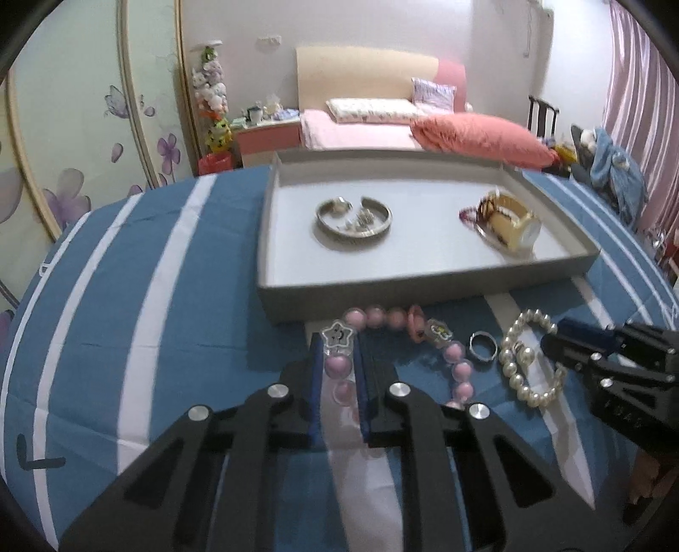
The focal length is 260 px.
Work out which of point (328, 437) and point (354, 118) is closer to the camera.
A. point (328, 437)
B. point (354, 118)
A
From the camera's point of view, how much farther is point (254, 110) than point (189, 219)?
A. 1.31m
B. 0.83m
A
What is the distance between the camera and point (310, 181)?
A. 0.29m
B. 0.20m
A
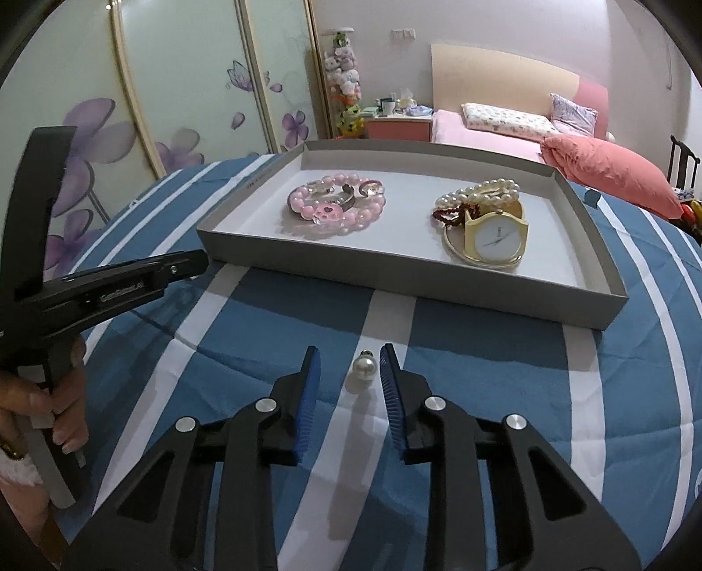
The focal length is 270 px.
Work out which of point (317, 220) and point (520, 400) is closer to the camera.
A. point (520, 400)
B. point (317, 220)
A
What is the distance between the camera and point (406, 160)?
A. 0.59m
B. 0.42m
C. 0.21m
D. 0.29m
D
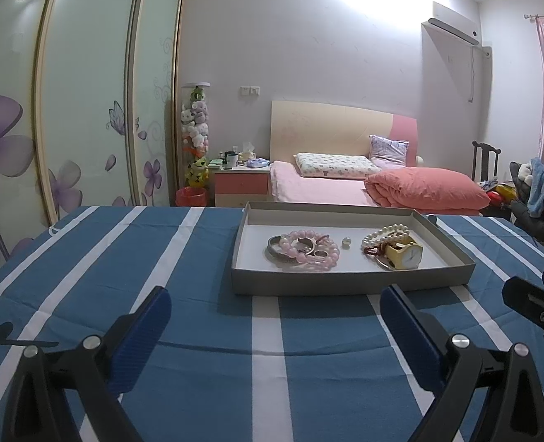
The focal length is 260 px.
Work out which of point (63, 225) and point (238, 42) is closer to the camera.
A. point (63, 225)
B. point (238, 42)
A
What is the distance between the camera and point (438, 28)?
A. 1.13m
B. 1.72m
B
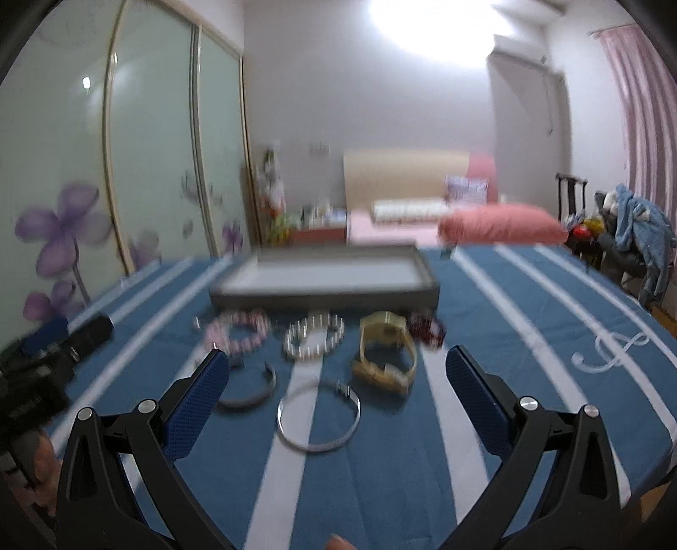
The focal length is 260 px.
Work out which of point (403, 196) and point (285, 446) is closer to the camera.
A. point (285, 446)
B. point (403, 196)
A
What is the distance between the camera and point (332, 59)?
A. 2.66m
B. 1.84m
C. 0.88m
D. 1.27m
B
